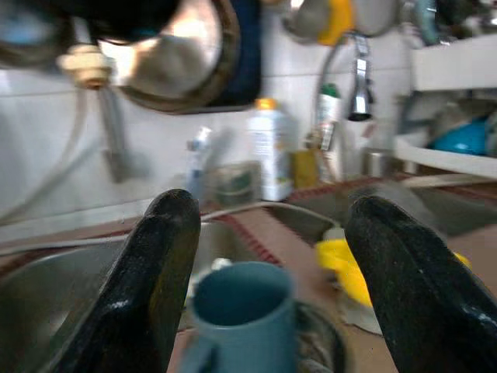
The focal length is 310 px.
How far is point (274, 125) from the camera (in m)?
0.663
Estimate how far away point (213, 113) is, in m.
0.711
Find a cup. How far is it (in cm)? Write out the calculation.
Position in the image: (230, 341)
Opposite edges: (192, 317), (294, 317)
Size in pixels = 294 - 192 = 102 px
Real size ≈ 7.5 cm
Distance = focal length × real size / size in pixels = 310 × 7.5 / 102 = 22.8 cm
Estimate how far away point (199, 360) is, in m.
0.209
